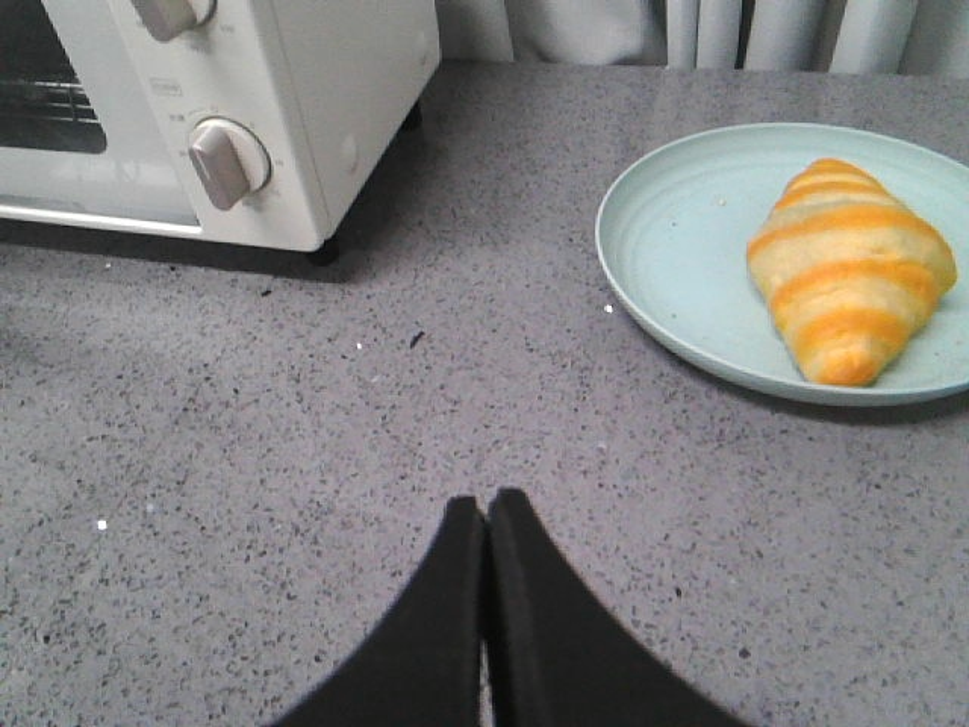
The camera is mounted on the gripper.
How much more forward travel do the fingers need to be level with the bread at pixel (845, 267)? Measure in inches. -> 7.7 in more.
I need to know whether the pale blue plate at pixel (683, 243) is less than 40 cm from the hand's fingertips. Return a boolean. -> true
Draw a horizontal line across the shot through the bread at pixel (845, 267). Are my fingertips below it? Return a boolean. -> True.
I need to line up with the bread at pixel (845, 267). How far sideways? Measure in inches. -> Something like 5.8 in right.
